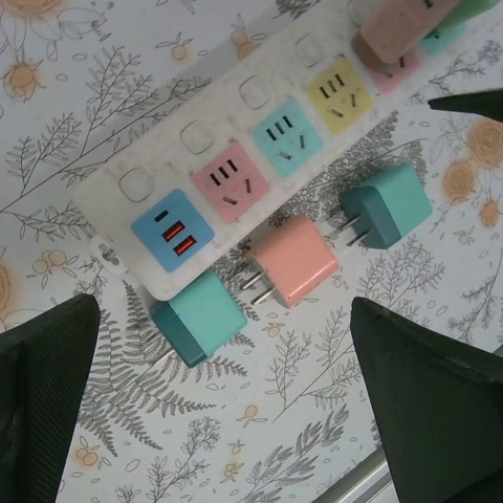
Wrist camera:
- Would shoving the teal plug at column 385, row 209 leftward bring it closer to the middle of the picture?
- Yes
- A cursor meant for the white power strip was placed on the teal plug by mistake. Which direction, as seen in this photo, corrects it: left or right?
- Left
